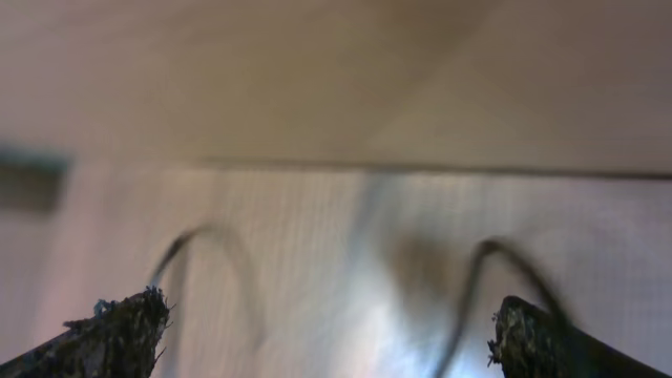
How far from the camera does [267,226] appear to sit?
0.772ft

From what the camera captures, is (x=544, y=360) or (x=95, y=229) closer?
(x=544, y=360)

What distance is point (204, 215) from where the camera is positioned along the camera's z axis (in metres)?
0.267

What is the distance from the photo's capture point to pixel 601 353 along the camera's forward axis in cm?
6.3

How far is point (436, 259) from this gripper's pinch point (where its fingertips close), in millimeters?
100

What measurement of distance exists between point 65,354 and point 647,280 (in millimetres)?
192

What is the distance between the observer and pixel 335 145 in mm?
164

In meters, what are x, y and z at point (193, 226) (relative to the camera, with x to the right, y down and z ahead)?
(-0.111, 0.031, 0.271)

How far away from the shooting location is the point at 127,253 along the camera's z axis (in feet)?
1.008

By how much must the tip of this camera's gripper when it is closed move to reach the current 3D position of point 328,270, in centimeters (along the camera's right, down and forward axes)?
(-0.3, 1.6, 11.2)

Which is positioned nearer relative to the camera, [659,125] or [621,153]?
[659,125]

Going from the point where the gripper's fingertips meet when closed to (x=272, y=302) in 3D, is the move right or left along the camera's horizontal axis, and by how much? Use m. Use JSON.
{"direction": "left", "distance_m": 0.039}

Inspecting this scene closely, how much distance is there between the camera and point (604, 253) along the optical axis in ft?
0.477

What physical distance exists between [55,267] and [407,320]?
387mm

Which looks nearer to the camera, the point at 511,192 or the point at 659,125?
the point at 659,125

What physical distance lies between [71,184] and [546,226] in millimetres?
449

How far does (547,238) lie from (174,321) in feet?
0.851

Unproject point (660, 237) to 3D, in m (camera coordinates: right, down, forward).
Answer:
(0.133, 0.021, 0.137)

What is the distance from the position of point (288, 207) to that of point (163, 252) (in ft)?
0.429

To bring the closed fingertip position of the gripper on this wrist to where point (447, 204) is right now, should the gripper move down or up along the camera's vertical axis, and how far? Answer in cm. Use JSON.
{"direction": "up", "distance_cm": 2.6}

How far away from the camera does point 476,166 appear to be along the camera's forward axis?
16.5 cm

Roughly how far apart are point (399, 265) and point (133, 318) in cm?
13.6

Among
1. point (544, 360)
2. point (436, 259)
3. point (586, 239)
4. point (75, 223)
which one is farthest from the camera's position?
point (75, 223)

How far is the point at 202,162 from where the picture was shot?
272 millimetres

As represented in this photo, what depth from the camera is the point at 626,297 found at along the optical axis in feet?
0.458

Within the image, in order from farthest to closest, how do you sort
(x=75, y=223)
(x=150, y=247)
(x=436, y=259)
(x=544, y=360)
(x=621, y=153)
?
(x=75, y=223)
(x=150, y=247)
(x=436, y=259)
(x=621, y=153)
(x=544, y=360)

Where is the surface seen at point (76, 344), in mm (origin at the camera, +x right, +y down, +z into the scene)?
(-48, 30, 63)
